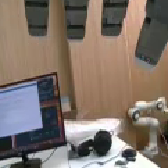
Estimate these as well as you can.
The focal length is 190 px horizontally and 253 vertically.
Query: What's the difference between how far the surface at column 139, row 73 is and how far the monitor at column 21, row 115 is from the camera?
Result: 1.92 metres
Query: Which object has the greater depth, the surface at column 29, row 70 or the surface at column 84, row 156?
Result: The surface at column 29, row 70
Query: Where along the depth axis is the surface at column 14, row 0, counting from the camera?
Result: 2.69 metres
Query: What's the depth of the surface at column 115, row 88 in this frame?
Result: 2.80 metres
Query: Estimate, in the real 3D scene, the distance from the monitor at column 21, row 115 to the surface at column 139, row 73.
Result: 2.26 metres
Query: So how far away from us is the surface at column 22, row 42 in this picture?
Result: 2.71 metres
